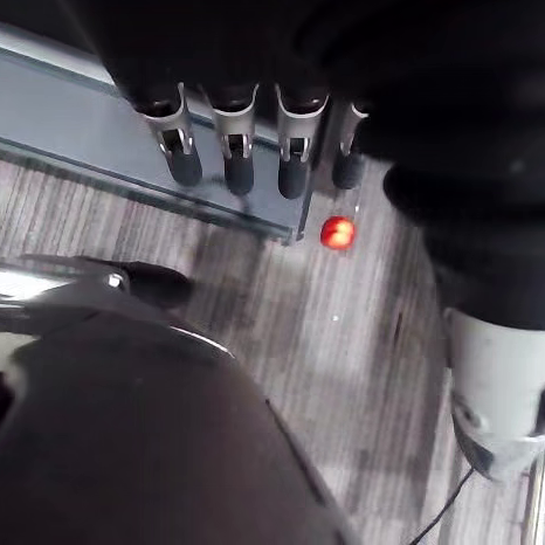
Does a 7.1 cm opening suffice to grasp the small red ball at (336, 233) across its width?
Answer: Yes
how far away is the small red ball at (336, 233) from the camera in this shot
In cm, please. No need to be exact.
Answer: 55 cm
